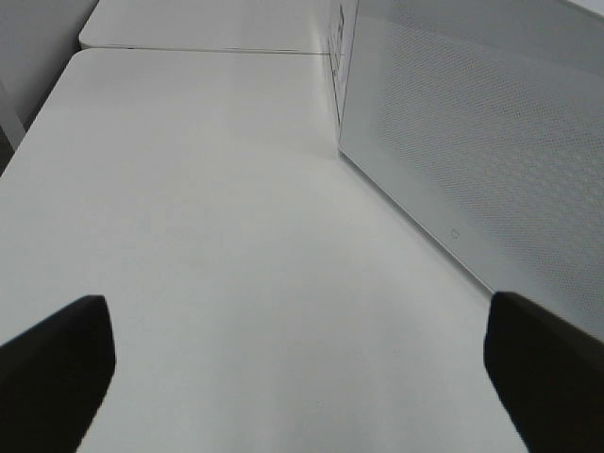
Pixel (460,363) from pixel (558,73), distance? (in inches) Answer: 8.7 inches.
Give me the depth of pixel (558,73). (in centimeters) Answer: 28.1 centimeters.
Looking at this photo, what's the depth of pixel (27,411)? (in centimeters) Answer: 8.5 centimeters.
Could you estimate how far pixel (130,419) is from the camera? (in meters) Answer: 0.329 meters.
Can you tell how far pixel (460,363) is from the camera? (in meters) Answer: 0.365 meters.
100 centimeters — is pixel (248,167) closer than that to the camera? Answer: Yes.
